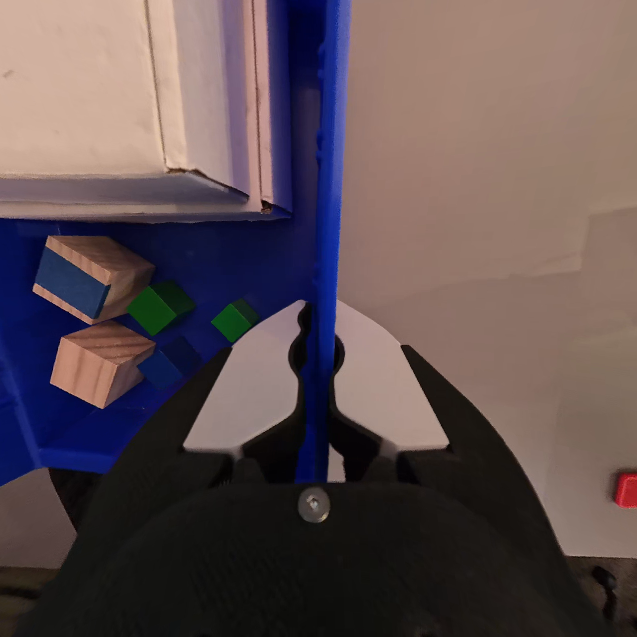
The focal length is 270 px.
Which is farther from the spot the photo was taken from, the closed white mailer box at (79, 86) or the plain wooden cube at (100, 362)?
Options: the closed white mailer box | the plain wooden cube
the plain wooden cube
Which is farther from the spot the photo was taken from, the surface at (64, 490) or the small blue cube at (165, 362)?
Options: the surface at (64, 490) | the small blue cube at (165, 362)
the surface at (64, 490)
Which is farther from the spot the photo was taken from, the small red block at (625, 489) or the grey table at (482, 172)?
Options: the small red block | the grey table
the small red block
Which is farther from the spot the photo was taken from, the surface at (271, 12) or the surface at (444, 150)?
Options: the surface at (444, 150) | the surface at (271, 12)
the surface at (444, 150)
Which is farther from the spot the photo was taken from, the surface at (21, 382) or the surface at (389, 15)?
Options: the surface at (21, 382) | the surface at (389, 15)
the surface at (21, 382)
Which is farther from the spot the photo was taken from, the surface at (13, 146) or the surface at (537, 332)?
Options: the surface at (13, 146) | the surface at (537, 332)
the surface at (537, 332)
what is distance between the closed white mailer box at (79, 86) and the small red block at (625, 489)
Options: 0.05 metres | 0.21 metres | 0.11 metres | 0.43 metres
0.43 metres
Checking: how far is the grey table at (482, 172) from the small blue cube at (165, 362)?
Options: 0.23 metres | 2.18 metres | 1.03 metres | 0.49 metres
0.23 metres
